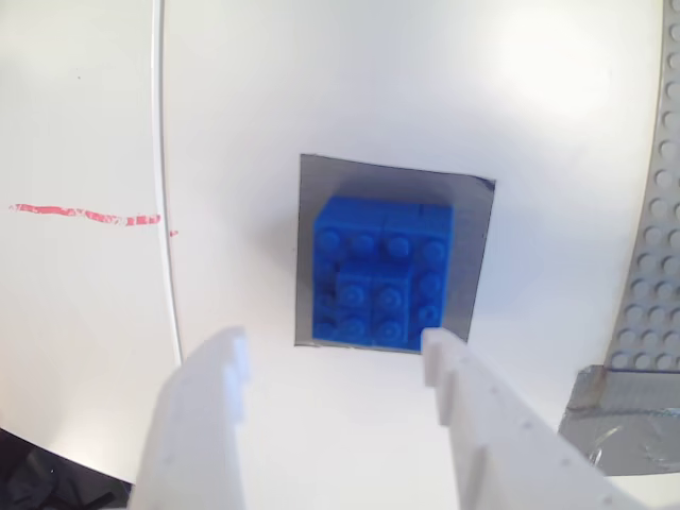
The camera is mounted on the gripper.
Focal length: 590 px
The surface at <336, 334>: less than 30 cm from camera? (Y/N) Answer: Y
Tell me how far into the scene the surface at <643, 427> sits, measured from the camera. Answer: Looks like 16.7 cm.
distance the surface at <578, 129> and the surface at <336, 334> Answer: Somewhere around 8.0 cm.
